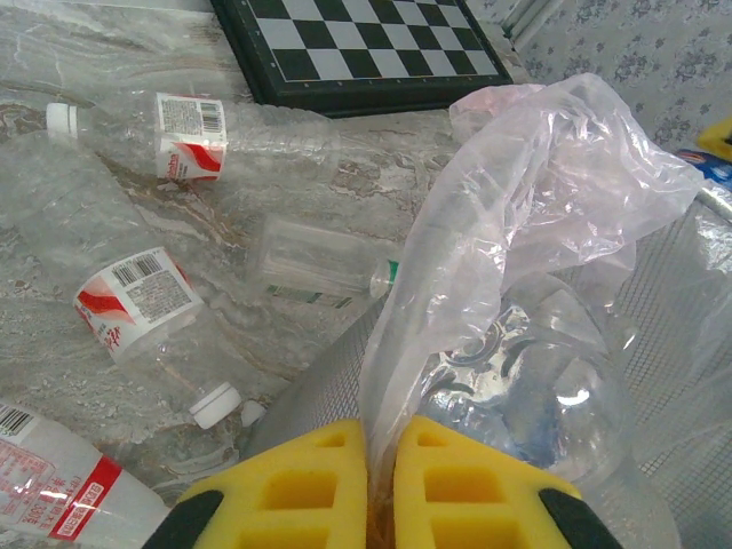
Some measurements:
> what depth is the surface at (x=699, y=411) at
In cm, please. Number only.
23.1
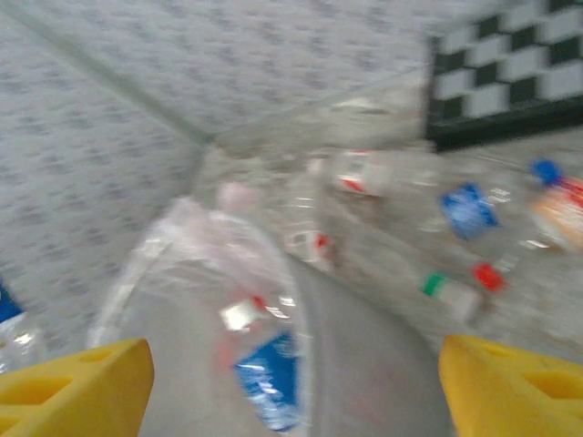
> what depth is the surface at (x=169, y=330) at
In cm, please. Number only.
32.9
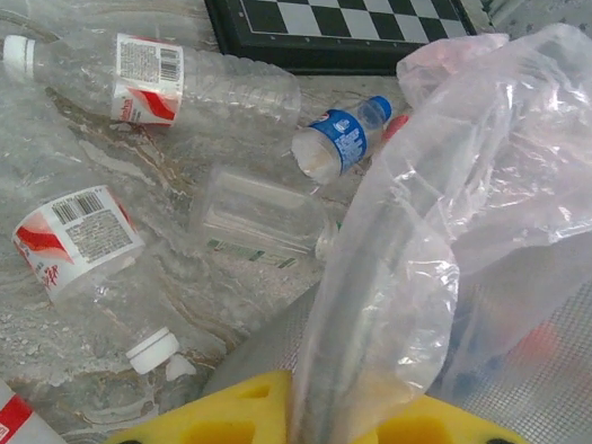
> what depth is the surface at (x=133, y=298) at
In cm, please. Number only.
32.3
